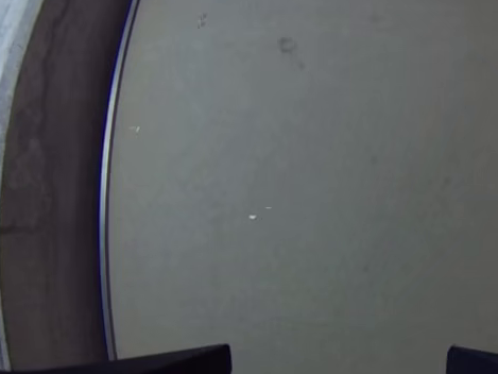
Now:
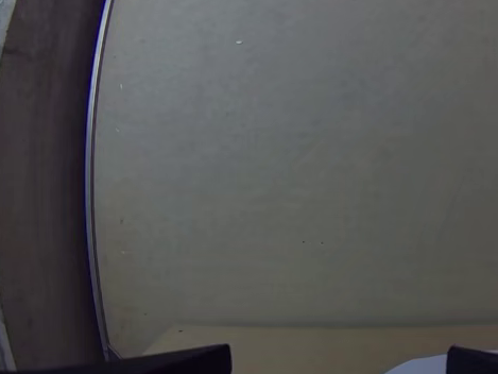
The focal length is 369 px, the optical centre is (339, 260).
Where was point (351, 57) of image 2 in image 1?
[373, 254]
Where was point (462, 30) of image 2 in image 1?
[490, 205]
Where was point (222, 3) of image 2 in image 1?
[228, 182]
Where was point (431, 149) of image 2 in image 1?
[455, 346]
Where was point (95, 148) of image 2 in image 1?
[115, 330]
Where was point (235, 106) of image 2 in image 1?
[255, 309]
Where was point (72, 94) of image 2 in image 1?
[82, 261]
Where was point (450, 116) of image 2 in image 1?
[475, 309]
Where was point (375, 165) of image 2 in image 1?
[400, 367]
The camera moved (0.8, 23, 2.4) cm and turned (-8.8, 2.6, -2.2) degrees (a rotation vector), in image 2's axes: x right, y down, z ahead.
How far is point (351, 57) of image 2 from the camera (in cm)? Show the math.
In image 1: (373, 254)
Lens distortion: too large to triangulate
Depth: about 52.0 cm
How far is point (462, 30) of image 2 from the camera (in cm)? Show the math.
In image 1: (490, 205)
Lens distortion: too large to triangulate
Depth: about 50.7 cm
